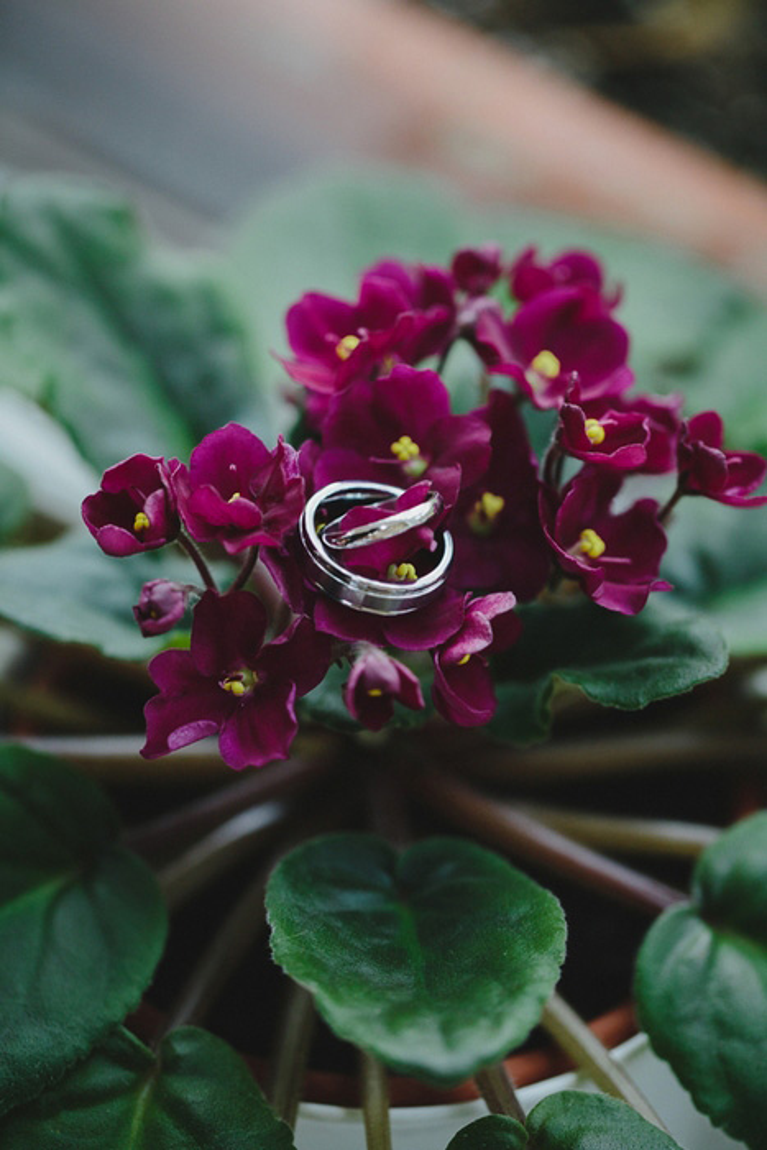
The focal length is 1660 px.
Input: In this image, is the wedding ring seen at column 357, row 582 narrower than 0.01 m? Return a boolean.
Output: False
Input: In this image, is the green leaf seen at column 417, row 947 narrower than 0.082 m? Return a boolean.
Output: True
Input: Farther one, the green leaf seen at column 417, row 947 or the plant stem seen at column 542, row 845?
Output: plant stem
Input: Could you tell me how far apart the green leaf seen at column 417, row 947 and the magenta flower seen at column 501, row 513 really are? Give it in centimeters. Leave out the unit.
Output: 6
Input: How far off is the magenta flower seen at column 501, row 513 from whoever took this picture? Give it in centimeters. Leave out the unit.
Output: 25
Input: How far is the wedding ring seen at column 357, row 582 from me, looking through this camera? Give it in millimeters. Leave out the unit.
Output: 217
